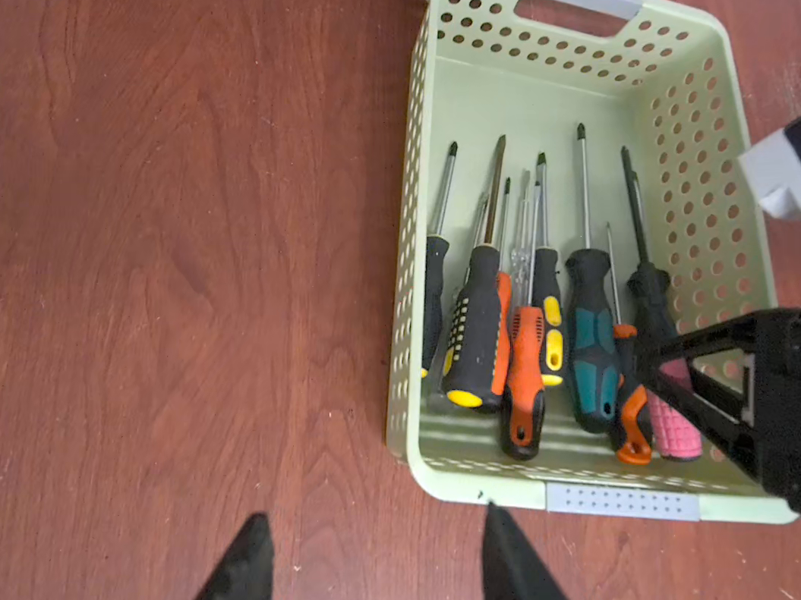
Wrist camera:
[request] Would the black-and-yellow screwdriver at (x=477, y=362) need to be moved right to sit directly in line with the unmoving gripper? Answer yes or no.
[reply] No.
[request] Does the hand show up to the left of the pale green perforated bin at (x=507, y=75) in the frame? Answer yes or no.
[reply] Yes.
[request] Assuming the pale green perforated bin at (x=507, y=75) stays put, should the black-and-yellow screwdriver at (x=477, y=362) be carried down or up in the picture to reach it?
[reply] Up.
